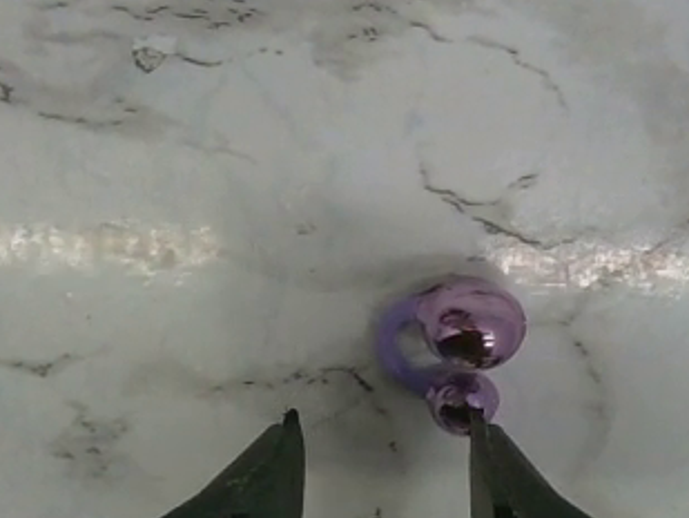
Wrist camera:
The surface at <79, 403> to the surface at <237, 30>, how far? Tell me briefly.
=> Roughly 7 cm.
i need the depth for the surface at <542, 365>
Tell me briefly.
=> Approximately 16 cm.
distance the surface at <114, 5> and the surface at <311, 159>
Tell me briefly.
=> Just about 4 cm.
